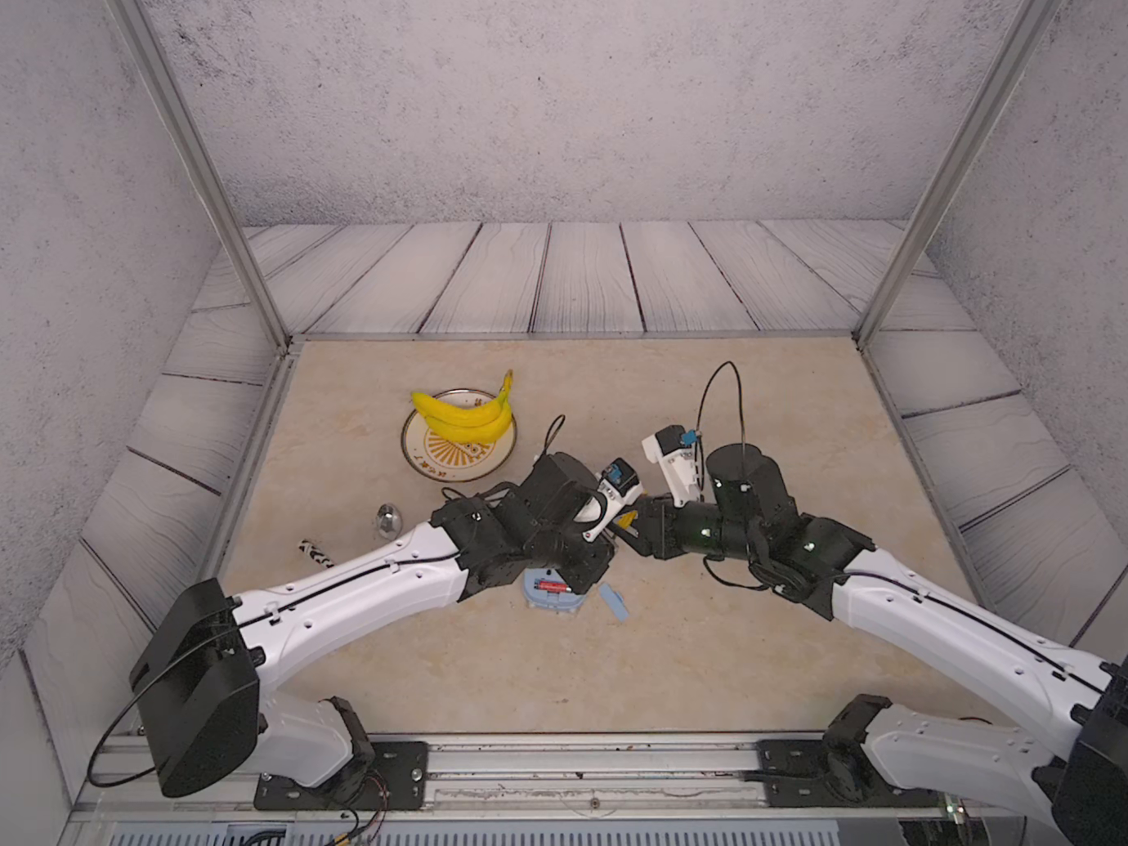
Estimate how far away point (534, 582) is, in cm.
86.9
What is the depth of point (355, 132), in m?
0.961
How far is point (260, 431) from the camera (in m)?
1.134
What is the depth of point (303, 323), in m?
1.263
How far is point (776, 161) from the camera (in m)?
0.994
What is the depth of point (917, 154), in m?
0.986
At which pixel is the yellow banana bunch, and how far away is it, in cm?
(476, 423), 104.1 cm
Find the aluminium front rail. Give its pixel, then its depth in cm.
(720, 781), 75.0 cm
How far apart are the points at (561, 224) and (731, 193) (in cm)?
29.1
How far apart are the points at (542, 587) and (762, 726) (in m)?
0.327
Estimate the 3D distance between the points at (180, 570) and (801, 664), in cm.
90.7
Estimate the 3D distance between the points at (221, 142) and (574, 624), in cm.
90.0
